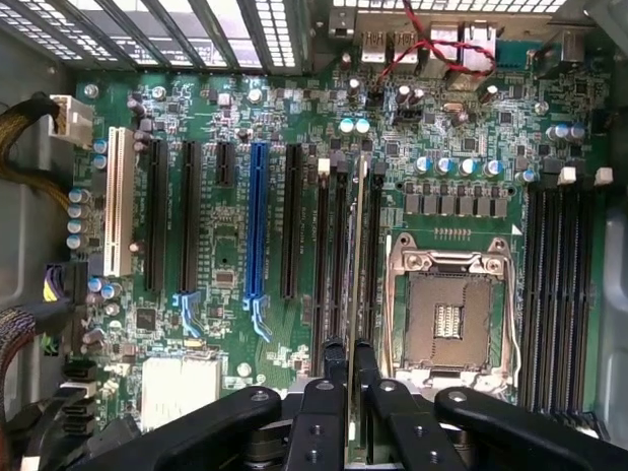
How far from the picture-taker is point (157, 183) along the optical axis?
23.3 centimetres

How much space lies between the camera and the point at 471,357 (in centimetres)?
23.4

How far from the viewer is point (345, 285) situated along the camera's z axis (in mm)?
236

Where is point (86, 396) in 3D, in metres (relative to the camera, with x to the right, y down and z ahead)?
(-0.136, 0.096, 0.235)

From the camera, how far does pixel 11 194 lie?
207mm

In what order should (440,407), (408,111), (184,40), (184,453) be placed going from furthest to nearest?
(408,111)
(184,40)
(440,407)
(184,453)

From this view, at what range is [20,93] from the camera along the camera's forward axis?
8.32 inches

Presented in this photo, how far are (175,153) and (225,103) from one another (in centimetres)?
4.3

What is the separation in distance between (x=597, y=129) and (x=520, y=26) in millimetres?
79

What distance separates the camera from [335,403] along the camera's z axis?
10.1cm

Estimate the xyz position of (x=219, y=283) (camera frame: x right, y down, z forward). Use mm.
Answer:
(-57, 29, 241)

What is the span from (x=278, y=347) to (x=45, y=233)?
150mm

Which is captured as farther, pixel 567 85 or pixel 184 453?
pixel 567 85

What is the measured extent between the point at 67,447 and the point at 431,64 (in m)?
0.305

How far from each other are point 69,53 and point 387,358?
0.250 metres

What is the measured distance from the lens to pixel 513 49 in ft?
0.742

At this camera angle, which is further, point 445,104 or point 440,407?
point 445,104

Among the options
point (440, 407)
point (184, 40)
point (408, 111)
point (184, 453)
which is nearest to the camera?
point (184, 453)

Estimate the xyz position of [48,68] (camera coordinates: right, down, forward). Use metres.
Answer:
(-0.153, -0.096, 0.229)

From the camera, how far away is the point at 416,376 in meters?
0.234

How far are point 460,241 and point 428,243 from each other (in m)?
0.019

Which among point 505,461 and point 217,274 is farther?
point 217,274

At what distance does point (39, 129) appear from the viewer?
0.739 feet
